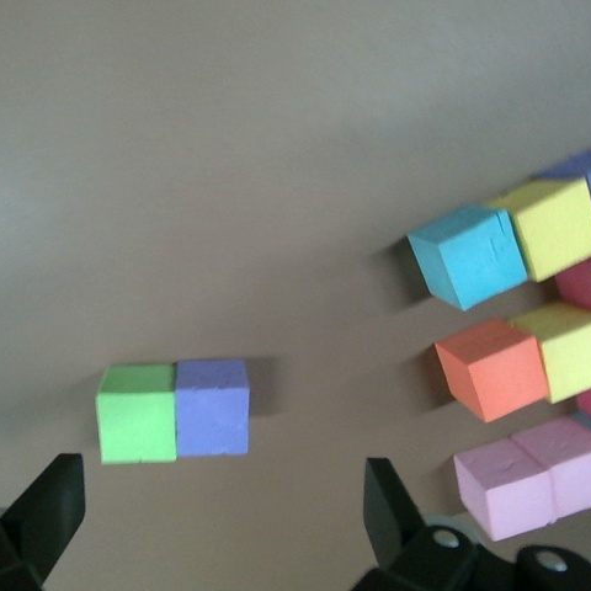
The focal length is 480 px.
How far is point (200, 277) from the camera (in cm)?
41.1
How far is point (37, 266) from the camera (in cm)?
39.5
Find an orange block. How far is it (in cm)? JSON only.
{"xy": [490, 362], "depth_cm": 39.8}
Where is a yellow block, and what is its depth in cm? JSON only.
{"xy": [553, 216], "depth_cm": 36.8}
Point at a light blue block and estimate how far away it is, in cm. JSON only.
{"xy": [468, 255], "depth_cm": 37.2}
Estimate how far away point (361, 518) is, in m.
0.493
